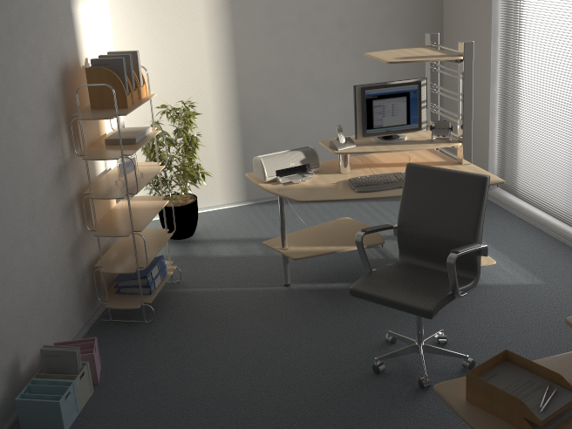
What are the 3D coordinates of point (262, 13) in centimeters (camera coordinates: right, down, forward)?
(-19, -169, 643)

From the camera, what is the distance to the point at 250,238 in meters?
6.21

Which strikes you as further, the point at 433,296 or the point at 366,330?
the point at 366,330

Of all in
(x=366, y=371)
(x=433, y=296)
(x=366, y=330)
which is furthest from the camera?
(x=366, y=330)

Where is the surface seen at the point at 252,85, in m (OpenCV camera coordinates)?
(-0.29, -1.11, 6.61)

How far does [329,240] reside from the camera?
537 cm

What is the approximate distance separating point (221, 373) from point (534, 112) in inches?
127

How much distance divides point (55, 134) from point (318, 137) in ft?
9.66

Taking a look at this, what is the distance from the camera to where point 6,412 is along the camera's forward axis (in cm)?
406

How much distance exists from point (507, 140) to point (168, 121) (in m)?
2.78

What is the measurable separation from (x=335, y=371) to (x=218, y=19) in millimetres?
3285

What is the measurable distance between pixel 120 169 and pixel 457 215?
2.11 m

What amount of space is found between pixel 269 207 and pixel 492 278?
2.23 metres

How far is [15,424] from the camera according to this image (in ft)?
13.4

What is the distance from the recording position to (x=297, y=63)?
6.66m

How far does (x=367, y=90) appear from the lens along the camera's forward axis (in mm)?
5193

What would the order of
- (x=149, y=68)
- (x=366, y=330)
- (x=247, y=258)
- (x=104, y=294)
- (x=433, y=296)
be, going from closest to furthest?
1. (x=433, y=296)
2. (x=366, y=330)
3. (x=104, y=294)
4. (x=247, y=258)
5. (x=149, y=68)

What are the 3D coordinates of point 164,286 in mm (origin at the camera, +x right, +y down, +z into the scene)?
(-864, 509, 5491)

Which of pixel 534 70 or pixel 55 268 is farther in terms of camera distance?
pixel 534 70

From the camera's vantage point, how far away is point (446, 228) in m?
4.23

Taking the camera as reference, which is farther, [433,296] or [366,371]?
[366,371]

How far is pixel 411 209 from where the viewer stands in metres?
4.35

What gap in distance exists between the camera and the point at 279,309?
5067mm
